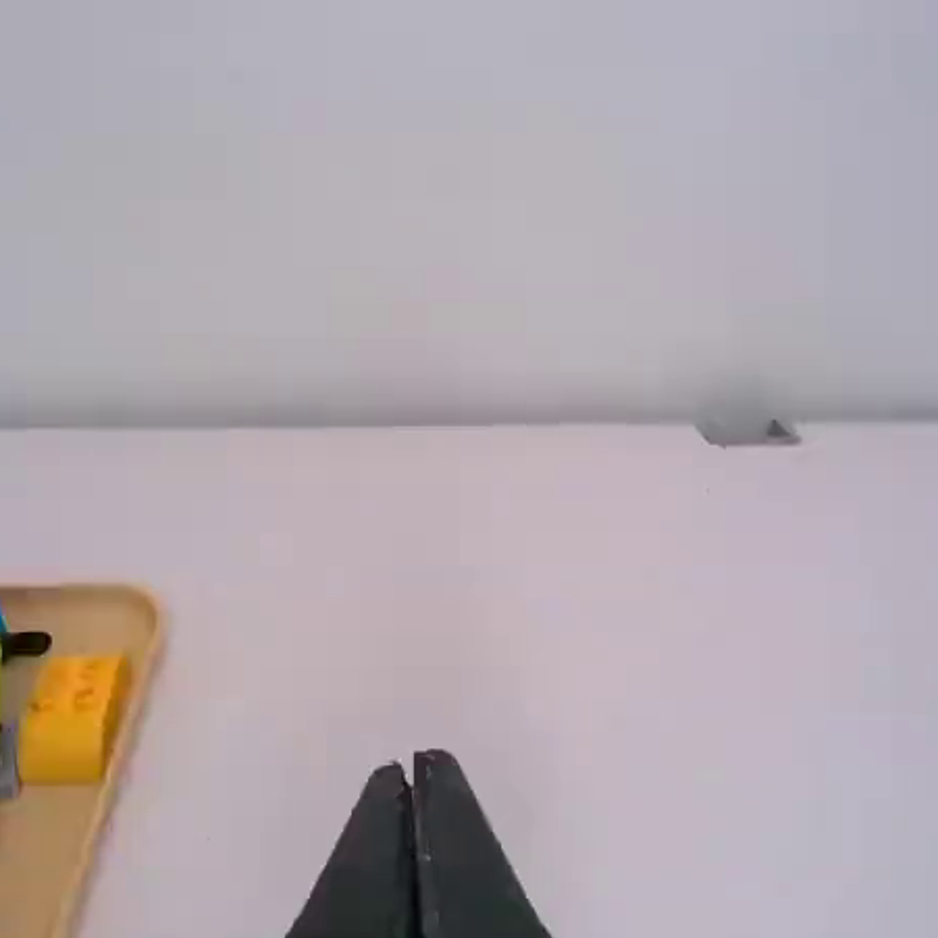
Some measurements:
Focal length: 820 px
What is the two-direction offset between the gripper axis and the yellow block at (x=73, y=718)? left by 13.2 centimeters; down by 14.0 centimeters
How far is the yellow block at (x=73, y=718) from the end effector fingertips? 26.1 centimeters
